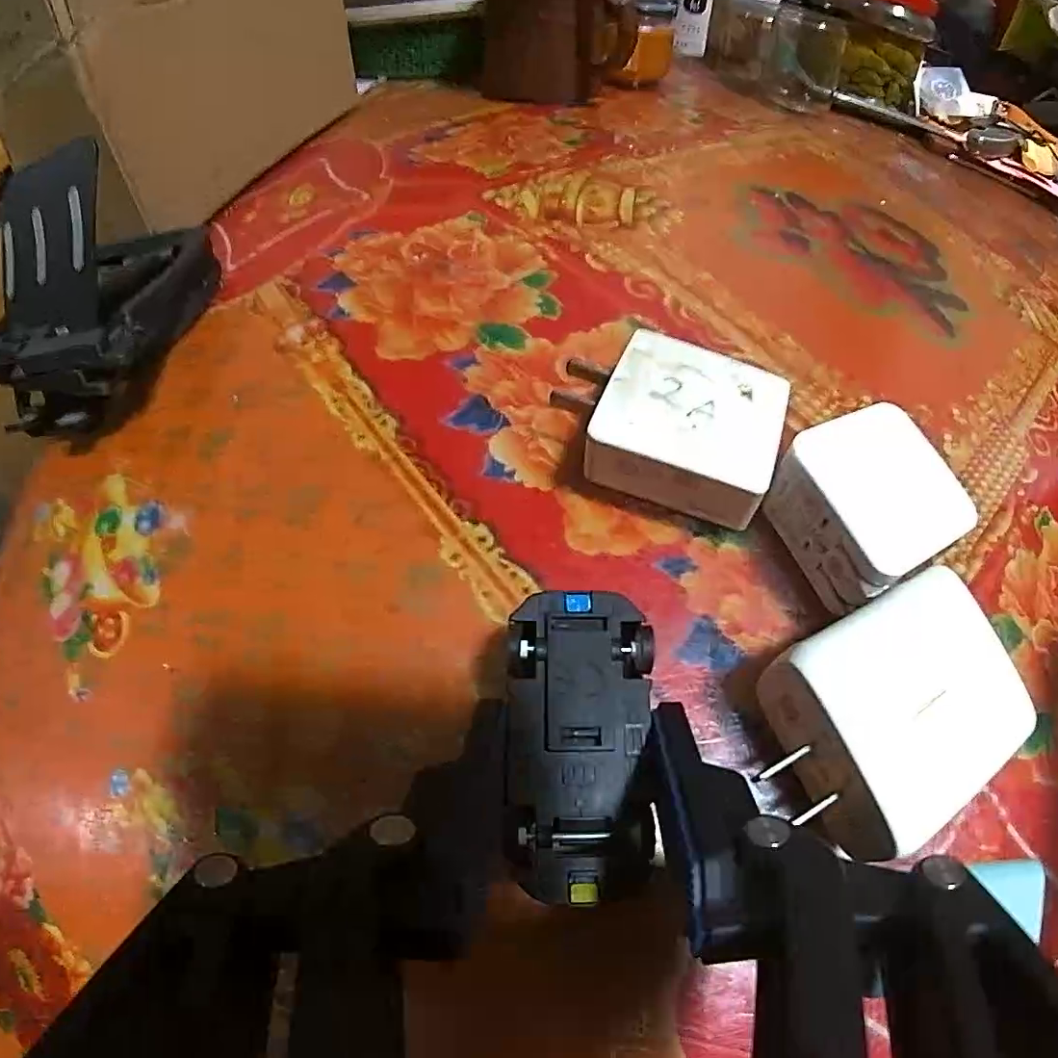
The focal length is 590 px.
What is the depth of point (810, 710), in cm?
11.8
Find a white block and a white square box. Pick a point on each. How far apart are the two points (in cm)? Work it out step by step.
White block: at (864, 503), depth ≈ 13.7 cm
White square box: at (687, 425), depth ≈ 15.3 cm
Difference across the image ≈ 4.8 cm
Depth difference = 15.3 − 13.7 = 1.6 cm
Straight-line distance = √(difference across the image² + depth difference²) = √(4.8² + 1.6²) = 5.1 cm
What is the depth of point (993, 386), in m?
0.21
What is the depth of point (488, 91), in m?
0.32
